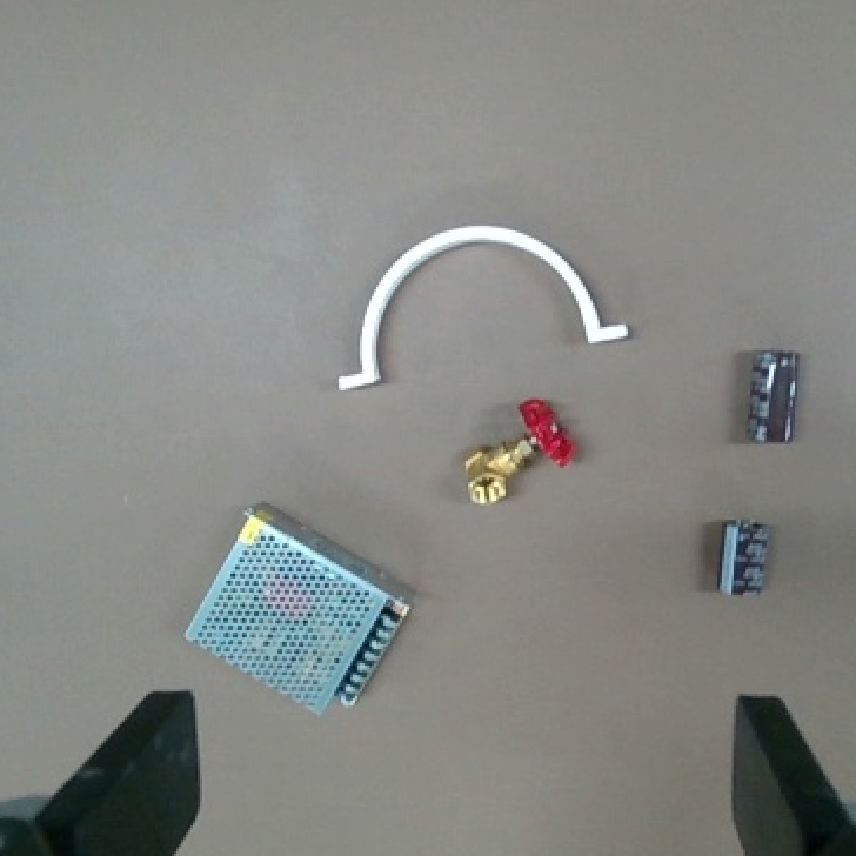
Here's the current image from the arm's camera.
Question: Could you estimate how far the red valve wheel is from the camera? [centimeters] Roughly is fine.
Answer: 60

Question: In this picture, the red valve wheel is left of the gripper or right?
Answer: right

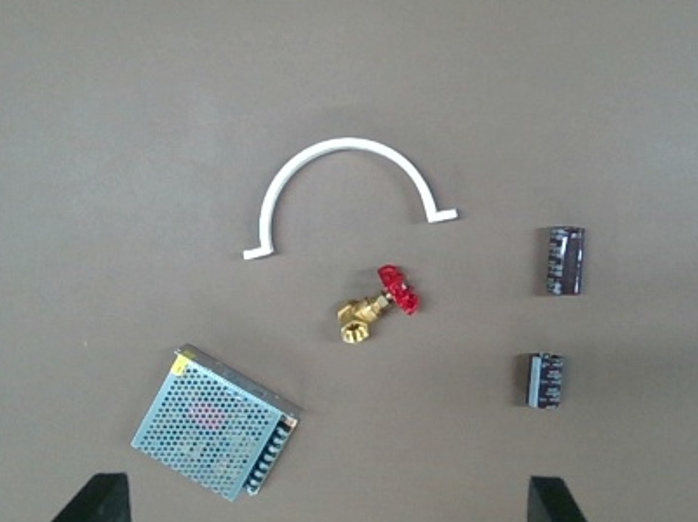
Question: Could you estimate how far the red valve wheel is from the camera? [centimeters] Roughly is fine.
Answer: 60

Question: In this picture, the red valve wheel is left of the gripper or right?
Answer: right

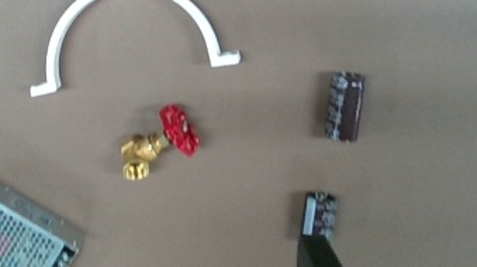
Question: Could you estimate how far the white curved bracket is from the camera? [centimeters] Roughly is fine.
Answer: 50

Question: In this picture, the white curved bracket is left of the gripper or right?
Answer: right

